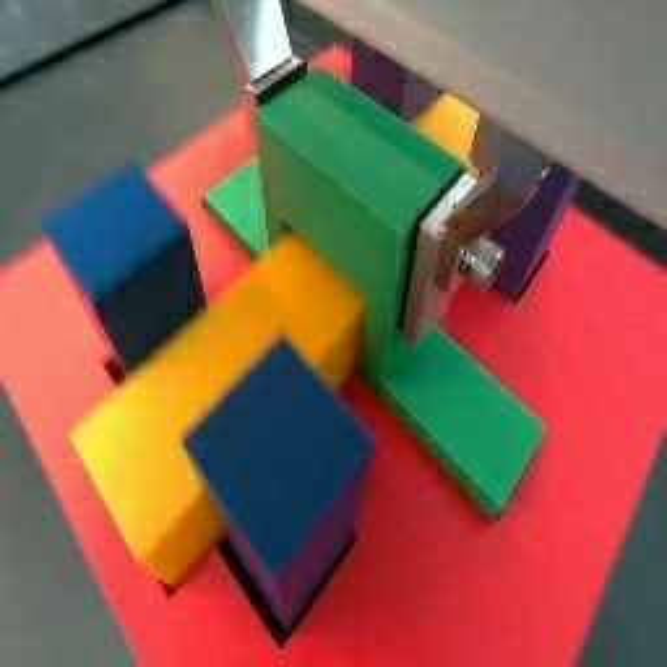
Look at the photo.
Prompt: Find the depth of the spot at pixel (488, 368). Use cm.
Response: 16.1

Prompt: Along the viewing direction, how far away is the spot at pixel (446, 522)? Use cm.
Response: 13.4

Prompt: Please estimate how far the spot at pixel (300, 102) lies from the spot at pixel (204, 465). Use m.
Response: 0.090

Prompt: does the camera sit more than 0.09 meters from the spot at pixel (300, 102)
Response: Yes

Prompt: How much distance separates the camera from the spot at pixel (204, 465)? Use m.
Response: 0.084

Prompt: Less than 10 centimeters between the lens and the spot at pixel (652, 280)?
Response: No

